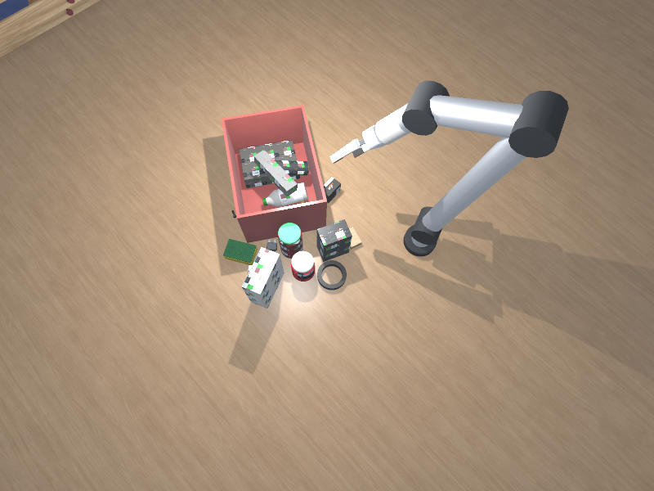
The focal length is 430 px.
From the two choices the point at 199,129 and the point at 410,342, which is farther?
the point at 199,129

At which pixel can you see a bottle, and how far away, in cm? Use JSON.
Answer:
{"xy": [284, 200], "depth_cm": 157.7}

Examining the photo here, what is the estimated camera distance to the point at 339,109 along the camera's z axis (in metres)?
1.817

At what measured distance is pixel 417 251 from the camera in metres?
1.555

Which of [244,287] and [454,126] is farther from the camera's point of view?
[244,287]

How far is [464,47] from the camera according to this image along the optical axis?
1.957 meters

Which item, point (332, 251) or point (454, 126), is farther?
point (332, 251)

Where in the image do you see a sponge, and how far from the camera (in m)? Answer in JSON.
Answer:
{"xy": [240, 252], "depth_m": 1.536}

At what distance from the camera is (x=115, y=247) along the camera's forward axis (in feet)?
5.160

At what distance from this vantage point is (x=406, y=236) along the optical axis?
5.170ft

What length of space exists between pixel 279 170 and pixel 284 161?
0.277 ft

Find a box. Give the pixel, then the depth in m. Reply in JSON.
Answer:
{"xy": [275, 173], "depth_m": 1.482}

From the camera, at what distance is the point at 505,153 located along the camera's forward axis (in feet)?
3.134

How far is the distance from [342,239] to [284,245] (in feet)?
0.668

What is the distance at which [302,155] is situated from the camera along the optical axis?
1728mm

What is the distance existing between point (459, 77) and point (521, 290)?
98.1cm

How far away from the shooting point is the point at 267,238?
1.592 metres

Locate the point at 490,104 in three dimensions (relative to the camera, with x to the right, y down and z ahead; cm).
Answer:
(36.1, -31.0, 93.8)

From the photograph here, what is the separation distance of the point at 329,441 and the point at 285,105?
4.310 feet

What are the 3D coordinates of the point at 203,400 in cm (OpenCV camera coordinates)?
(-40.4, 50.5, 139.0)
